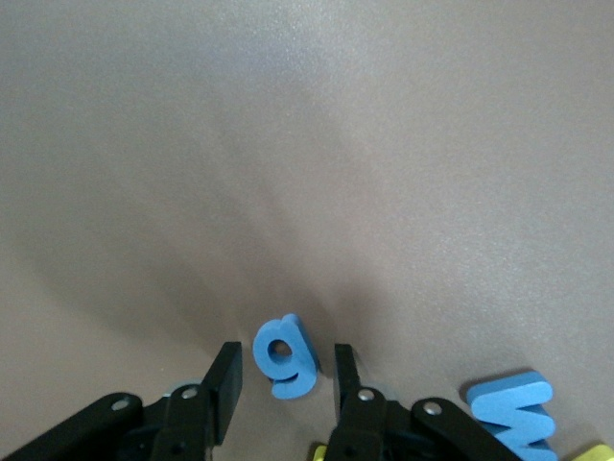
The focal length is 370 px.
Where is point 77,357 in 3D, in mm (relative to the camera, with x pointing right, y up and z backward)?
(-110, -58, -174)

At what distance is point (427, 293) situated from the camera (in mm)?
152

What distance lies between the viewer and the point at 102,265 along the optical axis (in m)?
0.166

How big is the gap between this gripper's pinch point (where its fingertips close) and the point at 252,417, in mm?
26

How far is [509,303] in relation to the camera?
0.487ft

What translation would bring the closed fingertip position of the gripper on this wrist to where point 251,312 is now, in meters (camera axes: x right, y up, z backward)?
(-0.015, 0.029, 0.003)

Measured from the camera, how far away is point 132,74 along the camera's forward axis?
15.2 cm

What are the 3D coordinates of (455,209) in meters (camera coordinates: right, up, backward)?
(0.057, 0.010, -0.146)

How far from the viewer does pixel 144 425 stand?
0.351 ft

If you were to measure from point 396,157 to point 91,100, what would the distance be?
0.129m

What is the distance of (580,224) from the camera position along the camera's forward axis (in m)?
0.141

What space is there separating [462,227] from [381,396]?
2.84 inches

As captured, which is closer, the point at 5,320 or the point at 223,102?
the point at 223,102

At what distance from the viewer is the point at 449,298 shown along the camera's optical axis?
0.151m

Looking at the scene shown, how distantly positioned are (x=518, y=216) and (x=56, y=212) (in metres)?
0.196

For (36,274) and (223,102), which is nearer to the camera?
(223,102)

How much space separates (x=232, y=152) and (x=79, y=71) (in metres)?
0.074

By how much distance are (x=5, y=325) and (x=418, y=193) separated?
0.199 meters

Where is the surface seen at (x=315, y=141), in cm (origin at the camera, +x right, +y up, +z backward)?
(0.2, 3.7, -14.8)

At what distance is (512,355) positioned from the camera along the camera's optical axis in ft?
0.496

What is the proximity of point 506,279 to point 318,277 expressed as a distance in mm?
75

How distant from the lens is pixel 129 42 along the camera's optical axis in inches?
5.93

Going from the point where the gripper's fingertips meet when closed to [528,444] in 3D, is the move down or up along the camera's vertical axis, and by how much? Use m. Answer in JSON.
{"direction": "down", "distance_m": 0.023}

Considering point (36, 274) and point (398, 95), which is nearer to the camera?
point (398, 95)

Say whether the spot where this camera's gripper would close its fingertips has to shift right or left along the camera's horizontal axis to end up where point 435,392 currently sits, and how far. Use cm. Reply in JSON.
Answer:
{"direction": "right", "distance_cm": 6.3}
